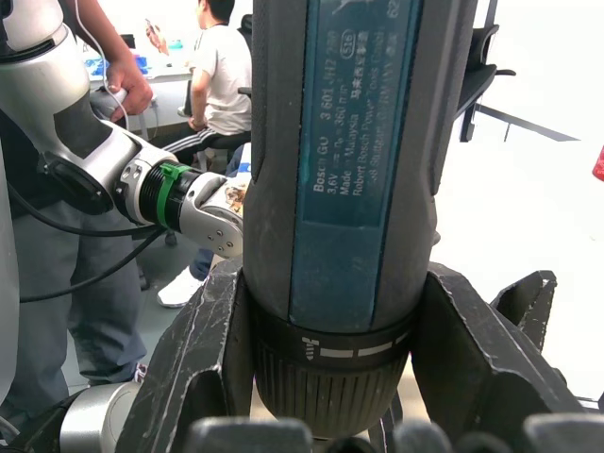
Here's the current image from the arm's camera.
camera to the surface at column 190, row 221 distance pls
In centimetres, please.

28.1cm

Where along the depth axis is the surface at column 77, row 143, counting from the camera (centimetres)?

28.1cm

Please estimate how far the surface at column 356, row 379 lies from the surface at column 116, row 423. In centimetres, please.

30.4cm

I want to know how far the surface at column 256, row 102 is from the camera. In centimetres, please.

6.3cm

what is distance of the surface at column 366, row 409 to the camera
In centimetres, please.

8.3cm

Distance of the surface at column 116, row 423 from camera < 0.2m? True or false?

False

